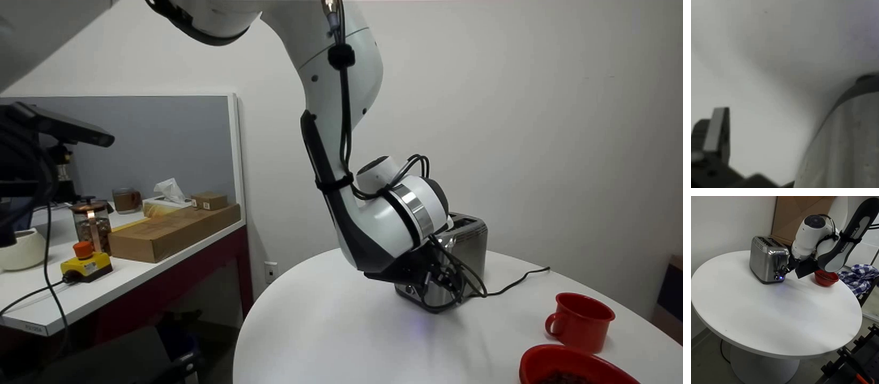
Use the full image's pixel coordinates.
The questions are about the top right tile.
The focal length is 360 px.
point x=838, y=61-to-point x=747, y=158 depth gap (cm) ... 10
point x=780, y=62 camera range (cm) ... 22
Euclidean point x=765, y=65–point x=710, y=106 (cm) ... 7
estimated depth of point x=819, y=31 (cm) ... 20
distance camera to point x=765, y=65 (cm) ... 23
